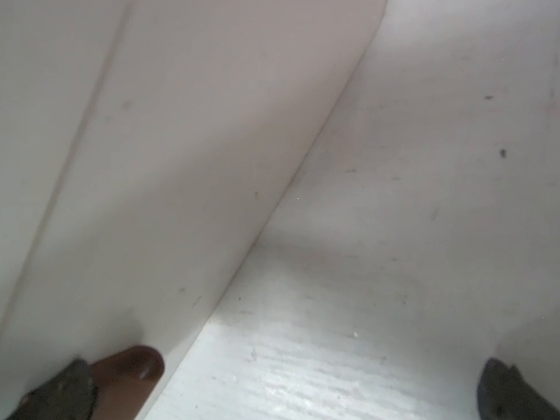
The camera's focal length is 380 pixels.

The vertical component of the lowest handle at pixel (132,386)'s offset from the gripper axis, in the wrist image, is 0.6 cm down.
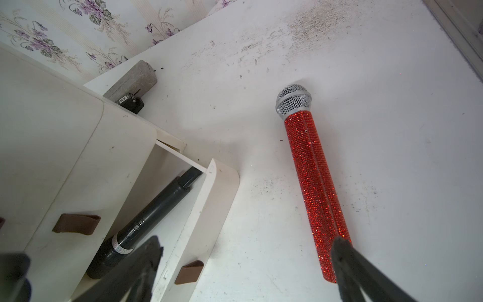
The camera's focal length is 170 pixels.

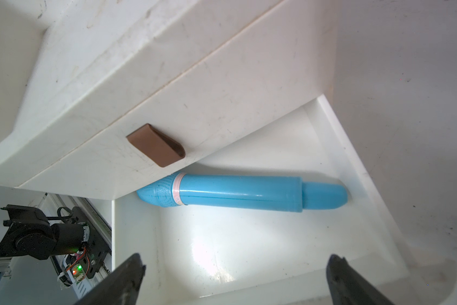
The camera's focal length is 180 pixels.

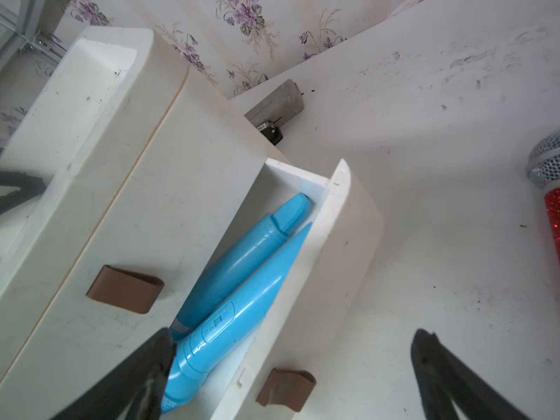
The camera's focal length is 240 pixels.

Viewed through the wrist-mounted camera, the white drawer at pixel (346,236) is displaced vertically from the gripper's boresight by 0.4 cm up.
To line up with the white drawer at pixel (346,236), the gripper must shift right.
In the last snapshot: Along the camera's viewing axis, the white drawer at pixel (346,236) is 15.4 cm out.
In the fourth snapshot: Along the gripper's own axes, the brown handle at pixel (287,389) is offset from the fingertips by 0.2 cm left, 6.9 cm down and 2.0 cm forward.
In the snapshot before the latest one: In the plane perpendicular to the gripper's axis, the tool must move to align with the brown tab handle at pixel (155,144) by 5.4 cm left and 4.1 cm up.
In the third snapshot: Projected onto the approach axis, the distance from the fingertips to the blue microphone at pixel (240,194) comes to 8.9 cm.
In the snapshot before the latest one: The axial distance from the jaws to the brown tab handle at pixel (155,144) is 5.5 cm.
